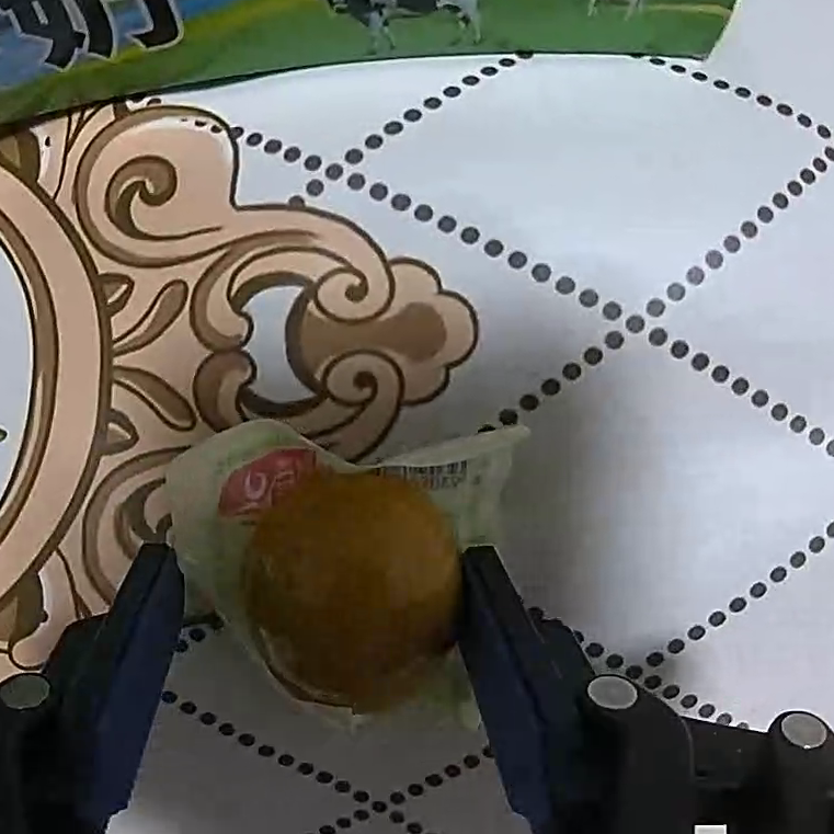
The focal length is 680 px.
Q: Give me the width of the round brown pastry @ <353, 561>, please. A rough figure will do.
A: I'd estimate 3cm.
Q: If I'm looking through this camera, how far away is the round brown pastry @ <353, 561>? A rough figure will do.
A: I'd say 10cm.
